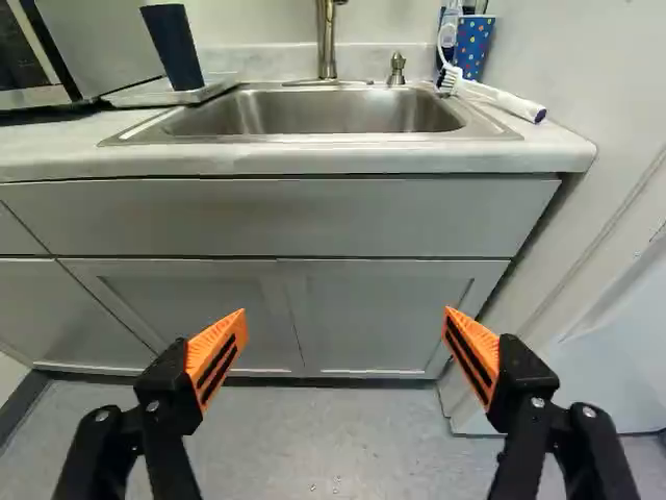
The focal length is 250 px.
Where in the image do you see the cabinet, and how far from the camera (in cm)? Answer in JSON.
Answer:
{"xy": [282, 302], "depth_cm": 58.2}

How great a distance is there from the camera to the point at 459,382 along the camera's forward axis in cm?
74.9

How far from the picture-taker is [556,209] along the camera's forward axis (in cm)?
39.9

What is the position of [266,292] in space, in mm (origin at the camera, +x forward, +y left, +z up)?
(554, 168, -74)

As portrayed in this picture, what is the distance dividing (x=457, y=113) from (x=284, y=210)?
364mm

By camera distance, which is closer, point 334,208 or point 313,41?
point 334,208

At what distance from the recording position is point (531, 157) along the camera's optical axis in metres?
0.34

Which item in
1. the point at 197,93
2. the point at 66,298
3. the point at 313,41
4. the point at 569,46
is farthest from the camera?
the point at 313,41

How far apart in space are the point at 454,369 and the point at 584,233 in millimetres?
569

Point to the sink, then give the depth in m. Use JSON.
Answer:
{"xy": [313, 114], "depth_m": 0.707}

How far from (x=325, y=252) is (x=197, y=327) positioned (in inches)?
17.72

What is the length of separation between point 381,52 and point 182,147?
661 mm

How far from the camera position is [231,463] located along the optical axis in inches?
29.49

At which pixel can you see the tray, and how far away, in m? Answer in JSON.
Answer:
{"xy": [172, 94], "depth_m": 0.509}

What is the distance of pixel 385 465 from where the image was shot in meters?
0.76

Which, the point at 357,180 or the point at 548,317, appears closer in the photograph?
the point at 357,180

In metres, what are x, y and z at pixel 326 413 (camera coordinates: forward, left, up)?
(0.856, 0.056, -0.532)

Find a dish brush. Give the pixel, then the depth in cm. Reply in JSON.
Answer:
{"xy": [489, 94], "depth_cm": 48.5}

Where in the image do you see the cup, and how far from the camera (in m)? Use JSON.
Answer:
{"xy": [174, 47], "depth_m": 0.471}

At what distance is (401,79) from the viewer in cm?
69.2

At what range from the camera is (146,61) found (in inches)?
23.12

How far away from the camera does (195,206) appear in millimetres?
400
